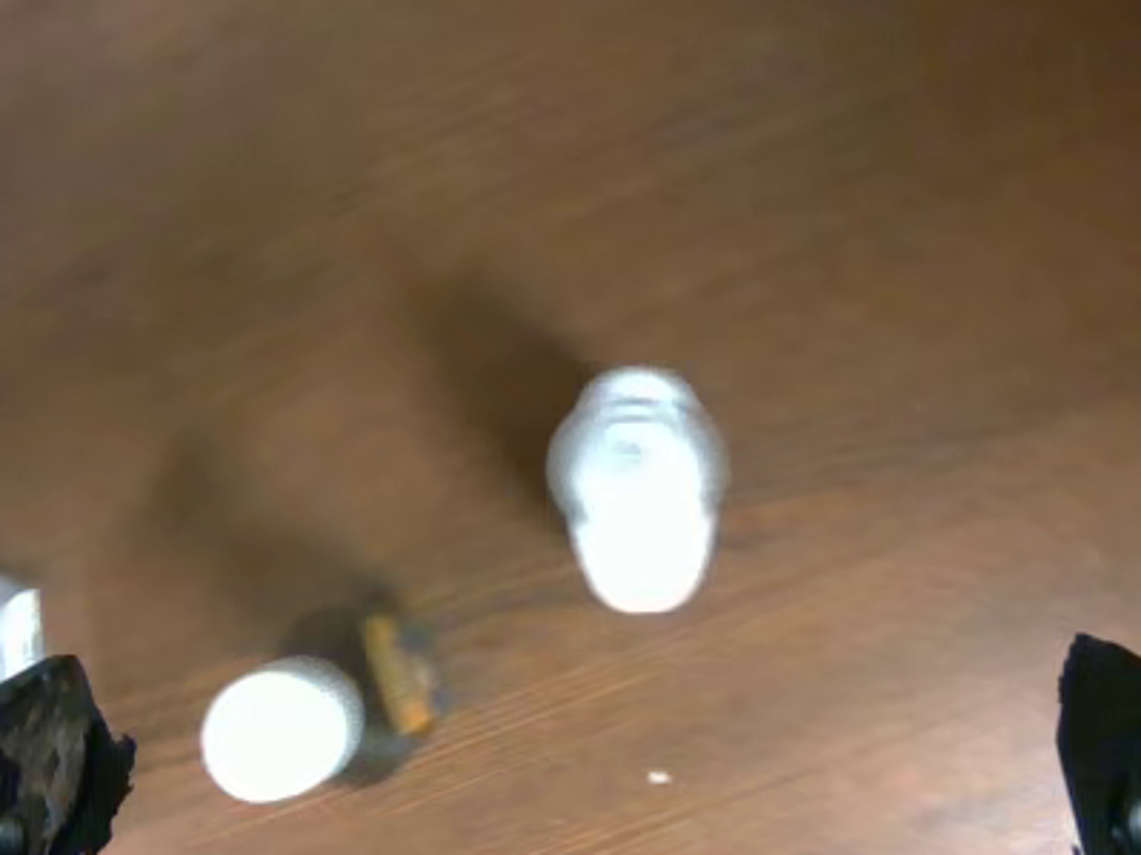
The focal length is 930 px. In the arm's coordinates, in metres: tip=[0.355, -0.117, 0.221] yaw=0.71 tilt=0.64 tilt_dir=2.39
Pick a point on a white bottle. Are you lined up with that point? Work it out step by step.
White bottle: pixel (641, 559)
Where the gripper would land if it went straight down: (596, 607)
Offset right in the image: about 0.014 m
Offset up in the image: about 0.016 m
Image right, in the arm's axes = (cos(yaw), sin(yaw)) = (cos(0.71), sin(0.71)) = (0.758, 0.652)
Image up, in the arm's axes = (-sin(yaw), cos(yaw)) = (-0.652, 0.758)
Move = offset right * image right + offset up * image up = 0.014 * (0.758, 0.652) + 0.016 * (-0.652, 0.758) = (0.000, 0.021) m
Goal = tip + move = (0.355, -0.117) + (0.000, 0.021) = (0.355, -0.096) m
Length of the move = sqrt(0.000^2 + 0.021^2) = 0.021 m
Lined up (within 0.02 m)? 0.021 >= 0.02, so no
